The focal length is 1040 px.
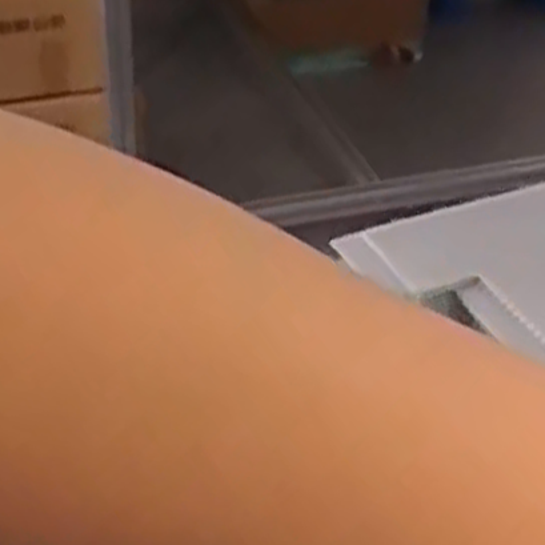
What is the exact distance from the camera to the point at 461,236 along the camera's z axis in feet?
2.02

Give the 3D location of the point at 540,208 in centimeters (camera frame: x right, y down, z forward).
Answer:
(16.7, -4.0, 64.3)

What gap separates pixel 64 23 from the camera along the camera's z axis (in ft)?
5.09

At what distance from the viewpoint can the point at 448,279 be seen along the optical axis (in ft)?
1.92

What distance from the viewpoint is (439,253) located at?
23.56 inches

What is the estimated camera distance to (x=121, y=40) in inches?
62.69

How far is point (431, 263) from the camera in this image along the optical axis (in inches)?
23.26

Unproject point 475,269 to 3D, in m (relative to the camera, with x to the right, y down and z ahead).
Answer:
(0.116, -0.002, 0.598)

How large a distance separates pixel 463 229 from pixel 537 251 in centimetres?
4.5

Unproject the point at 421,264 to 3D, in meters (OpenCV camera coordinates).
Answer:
(0.084, -0.005, 0.587)

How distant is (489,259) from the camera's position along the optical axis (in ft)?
1.99

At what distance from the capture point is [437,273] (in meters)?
0.58

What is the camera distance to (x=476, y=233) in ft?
2.03
